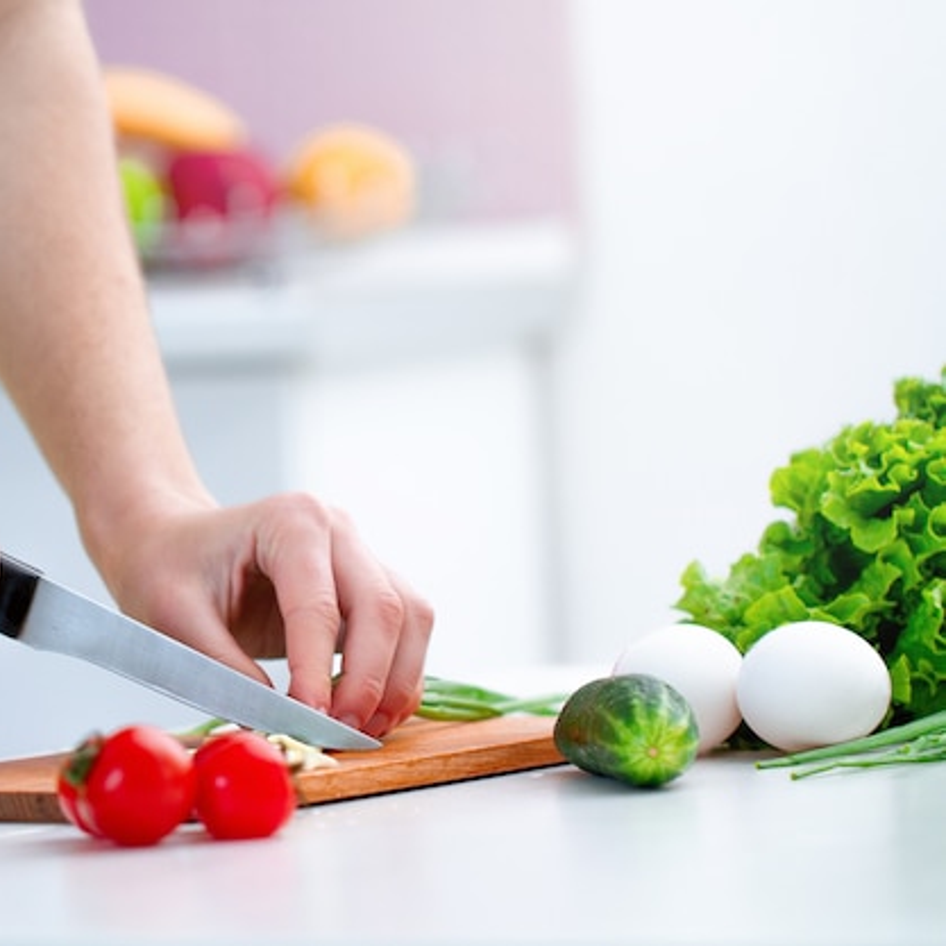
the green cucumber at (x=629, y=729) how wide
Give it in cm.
Roughly 3.7 cm
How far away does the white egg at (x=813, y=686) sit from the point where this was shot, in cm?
Roughly 122.0 cm
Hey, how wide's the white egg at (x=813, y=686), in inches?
Roughly 1.8 in
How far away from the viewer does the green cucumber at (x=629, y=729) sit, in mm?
Roughly 1163 mm
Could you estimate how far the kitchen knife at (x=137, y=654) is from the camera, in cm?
Roughly 122.8 cm
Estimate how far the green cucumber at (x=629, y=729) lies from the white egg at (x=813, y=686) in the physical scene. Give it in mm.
Roughly 94 mm
